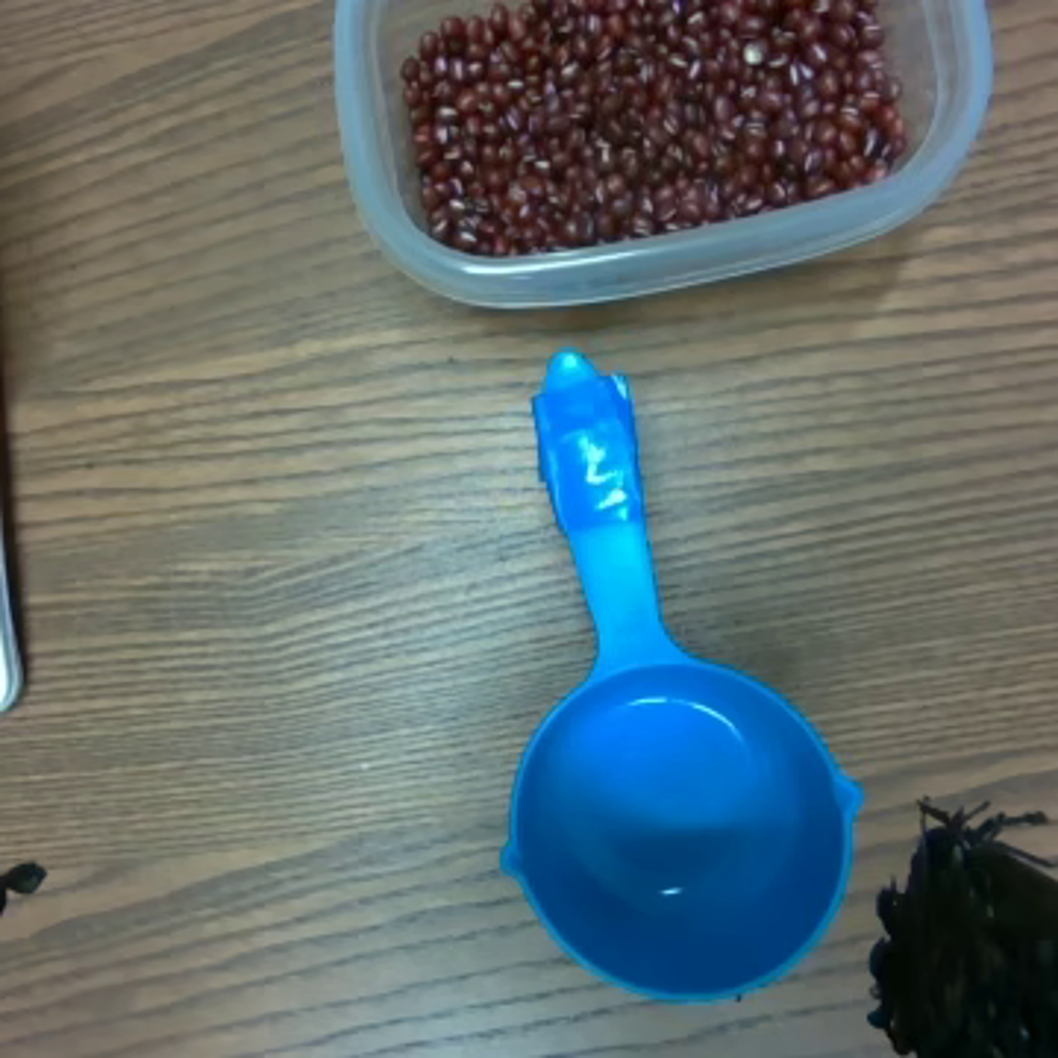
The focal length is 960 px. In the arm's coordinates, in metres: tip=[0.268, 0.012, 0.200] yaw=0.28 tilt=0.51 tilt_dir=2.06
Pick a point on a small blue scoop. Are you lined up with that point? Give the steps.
Small blue scoop: pixel (683, 797)
Spot straight below the gripper: (522, 683)
Offset right in the picture: about 0.047 m
Offset up in the picture: about -0.030 m
Picture right, in the arm's axes = (cos(yaw), sin(yaw)) = (cos(0.28), sin(0.28)) = (0.961, 0.276)
Picture up, in the arm's axes = (-sin(yaw), cos(yaw)) = (-0.276, 0.961)
Move = offset right * picture right + offset up * picture up = 0.047 * (0.961, 0.276) + (-0.030) * (-0.276, 0.961) = (0.053, -0.016) m
Target = tip + move = (0.268, 0.012) + (0.053, -0.016) = (0.321, -0.004) m
Length of the move = sqrt(0.053^2 + (-0.016)^2) = 0.055 m
Lined up (within 0.02 m)? 0.055 >= 0.02, so no
